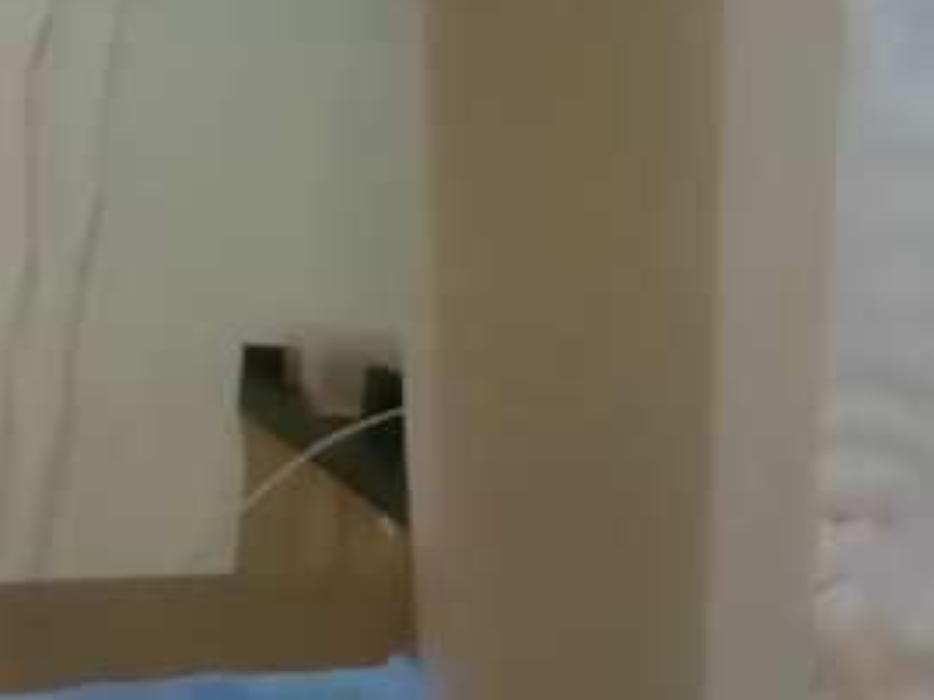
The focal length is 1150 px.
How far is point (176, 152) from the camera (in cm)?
168.5
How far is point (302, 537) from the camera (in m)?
1.539
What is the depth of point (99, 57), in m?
1.594
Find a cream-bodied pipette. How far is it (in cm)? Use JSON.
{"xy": [582, 418], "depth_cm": 6.1}
